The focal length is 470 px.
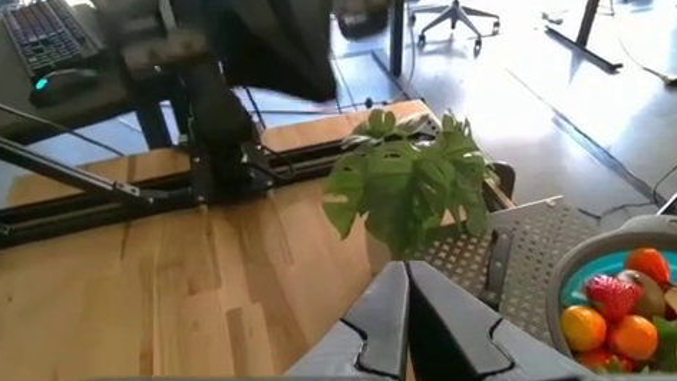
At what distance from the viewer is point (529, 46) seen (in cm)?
318.6

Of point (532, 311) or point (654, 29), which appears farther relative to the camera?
point (654, 29)

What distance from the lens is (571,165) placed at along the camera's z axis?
214.8cm

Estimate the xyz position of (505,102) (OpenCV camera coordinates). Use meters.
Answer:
(0.971, -0.511, 2.640)

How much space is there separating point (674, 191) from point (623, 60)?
1.342 m

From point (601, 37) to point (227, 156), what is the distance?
3335mm

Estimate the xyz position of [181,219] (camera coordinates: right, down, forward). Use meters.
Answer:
(-0.240, 0.045, 0.728)

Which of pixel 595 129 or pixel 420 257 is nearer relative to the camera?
pixel 420 257

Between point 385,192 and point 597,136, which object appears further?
point 597,136

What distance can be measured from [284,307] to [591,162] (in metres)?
2.044

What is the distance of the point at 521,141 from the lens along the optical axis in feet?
7.670

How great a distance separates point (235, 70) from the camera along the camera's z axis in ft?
0.934

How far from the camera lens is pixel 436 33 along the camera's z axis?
11.202ft

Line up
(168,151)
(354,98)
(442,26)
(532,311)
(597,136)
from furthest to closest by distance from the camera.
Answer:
(442,26) > (354,98) > (597,136) > (168,151) > (532,311)

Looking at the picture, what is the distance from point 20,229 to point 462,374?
80.3 cm

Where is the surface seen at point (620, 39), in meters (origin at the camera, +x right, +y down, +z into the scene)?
(1.984, -1.066, 3.138)

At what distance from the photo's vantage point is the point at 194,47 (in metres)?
0.288

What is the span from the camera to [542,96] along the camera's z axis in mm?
2667

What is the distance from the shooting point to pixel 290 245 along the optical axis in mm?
673

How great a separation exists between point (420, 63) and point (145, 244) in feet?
8.748

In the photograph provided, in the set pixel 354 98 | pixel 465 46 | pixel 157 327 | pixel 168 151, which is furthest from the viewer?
pixel 465 46

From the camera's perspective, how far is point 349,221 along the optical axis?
0.503 meters

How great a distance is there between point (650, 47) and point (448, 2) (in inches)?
57.58
